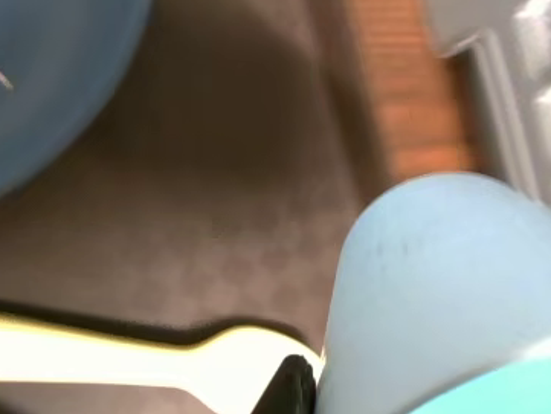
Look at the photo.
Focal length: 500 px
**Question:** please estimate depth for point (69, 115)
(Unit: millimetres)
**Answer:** approx. 189 mm

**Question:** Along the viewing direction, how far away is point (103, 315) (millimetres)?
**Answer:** approx. 189 mm

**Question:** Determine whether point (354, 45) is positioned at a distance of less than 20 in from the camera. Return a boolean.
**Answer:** true

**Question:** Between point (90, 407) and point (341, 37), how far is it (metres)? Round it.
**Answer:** approx. 0.20 m

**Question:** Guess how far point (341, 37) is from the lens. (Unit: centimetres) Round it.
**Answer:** approx. 24 cm

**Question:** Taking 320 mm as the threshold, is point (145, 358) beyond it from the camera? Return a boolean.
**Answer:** false

